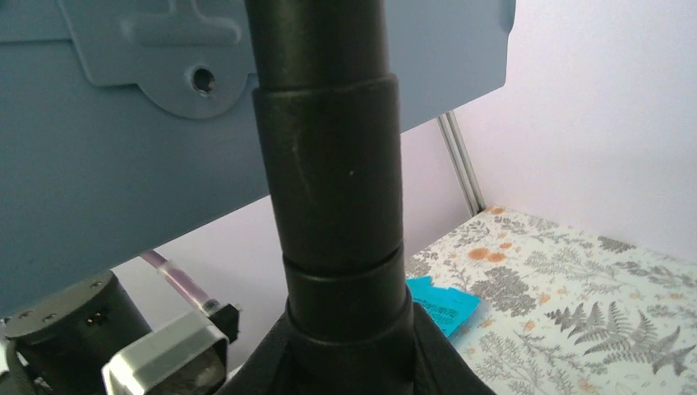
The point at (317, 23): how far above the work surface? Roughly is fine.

436 mm.

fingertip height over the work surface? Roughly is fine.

368 mm.

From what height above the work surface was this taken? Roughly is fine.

429 mm.

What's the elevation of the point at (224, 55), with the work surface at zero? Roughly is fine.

441 mm.

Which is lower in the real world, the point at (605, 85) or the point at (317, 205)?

The point at (605, 85).

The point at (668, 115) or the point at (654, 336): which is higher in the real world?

The point at (668, 115).

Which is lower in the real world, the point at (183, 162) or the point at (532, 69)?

The point at (532, 69).

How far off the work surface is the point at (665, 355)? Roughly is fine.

0 mm.

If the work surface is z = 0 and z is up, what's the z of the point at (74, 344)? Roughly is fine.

359 mm.

